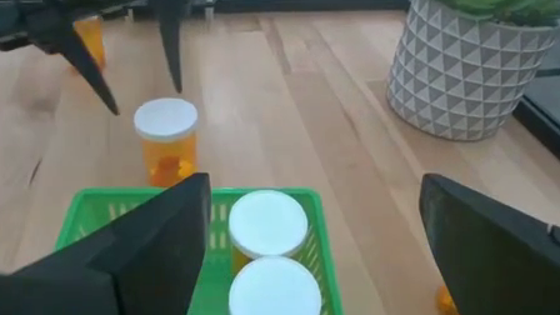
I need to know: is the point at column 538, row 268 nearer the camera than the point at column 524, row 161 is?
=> Yes
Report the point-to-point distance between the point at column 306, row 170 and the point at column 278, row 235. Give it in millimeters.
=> Approx. 138 millimetres
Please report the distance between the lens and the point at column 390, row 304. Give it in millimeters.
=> Approx. 277 millimetres
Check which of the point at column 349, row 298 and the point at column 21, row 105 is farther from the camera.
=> The point at column 21, row 105
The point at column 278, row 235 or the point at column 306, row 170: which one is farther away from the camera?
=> The point at column 306, row 170
